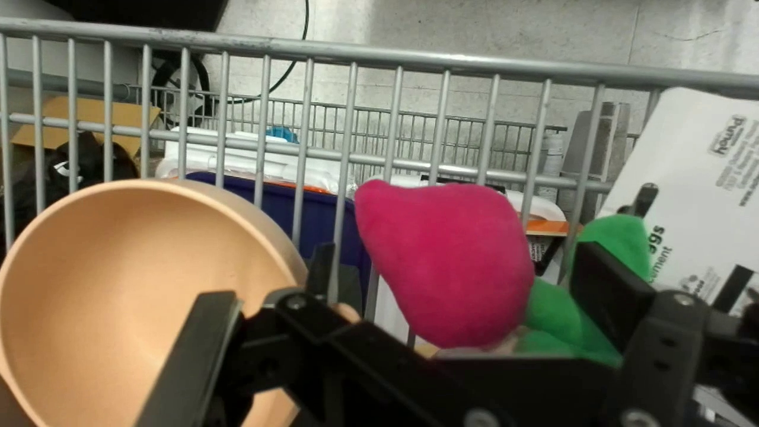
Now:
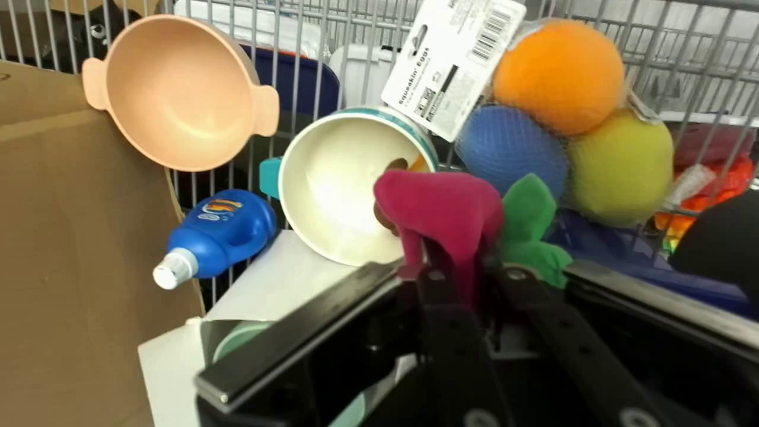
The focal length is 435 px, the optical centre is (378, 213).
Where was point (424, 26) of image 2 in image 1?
[652, 187]
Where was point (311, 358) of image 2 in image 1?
on the gripper
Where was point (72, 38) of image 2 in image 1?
[40, 177]
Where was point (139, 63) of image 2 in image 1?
[77, 258]
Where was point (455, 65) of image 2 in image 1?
[743, 266]
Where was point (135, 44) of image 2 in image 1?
[69, 228]
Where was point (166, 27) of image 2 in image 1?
[135, 197]
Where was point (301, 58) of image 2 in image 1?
[321, 194]
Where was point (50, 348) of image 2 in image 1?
out of view
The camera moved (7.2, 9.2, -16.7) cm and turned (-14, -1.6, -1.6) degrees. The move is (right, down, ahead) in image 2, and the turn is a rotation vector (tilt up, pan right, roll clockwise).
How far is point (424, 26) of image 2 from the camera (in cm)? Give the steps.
Same point in image 1: (652, 187)
Lens distortion: small
Corrected for the turn = (652, 187) rotated by (14, 1.6, 1.6) degrees = (684, 83)
Parallax in x = 684 − 424 = 260 px
Pixels from centre = 684 − 378 = 306 px
Depth = (focal length × move right − pixels from centre × move ahead) / parallax = (435 × 7.2 − 306 × (-16.7)) / 260 = (3132 − (-5110.2)) / 260 = 8242.2 / 260 = 31.7 cm
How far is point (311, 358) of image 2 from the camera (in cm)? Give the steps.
Same point in image 1: it moves with the camera, so can't triangulate
Depth by eye ≈ 9.6 cm
